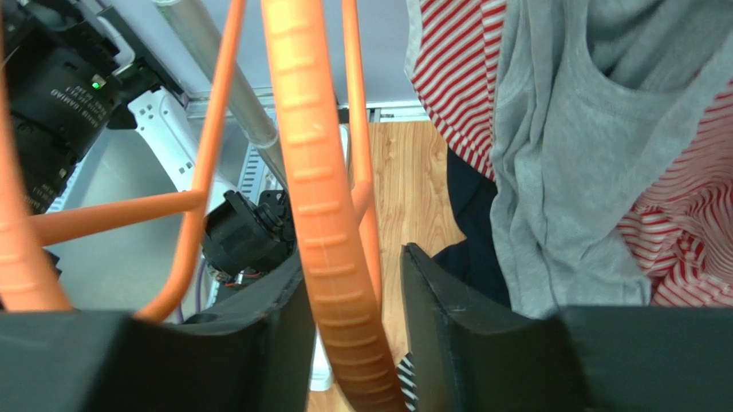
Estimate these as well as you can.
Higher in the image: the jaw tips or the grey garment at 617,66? The grey garment at 617,66
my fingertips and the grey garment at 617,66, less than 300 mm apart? Yes
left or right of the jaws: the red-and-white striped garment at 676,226 Right
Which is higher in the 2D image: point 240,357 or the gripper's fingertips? The gripper's fingertips
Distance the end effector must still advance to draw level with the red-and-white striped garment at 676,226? 4.1 in
